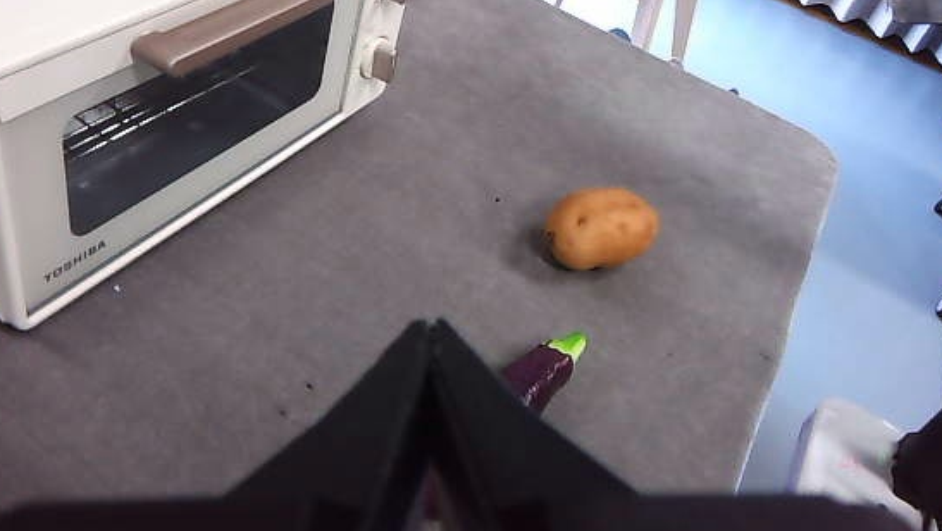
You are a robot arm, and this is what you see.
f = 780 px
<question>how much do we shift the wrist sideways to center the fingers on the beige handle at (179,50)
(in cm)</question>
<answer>left 12.6 cm</answer>
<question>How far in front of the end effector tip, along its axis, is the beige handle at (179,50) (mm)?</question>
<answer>~290 mm</answer>
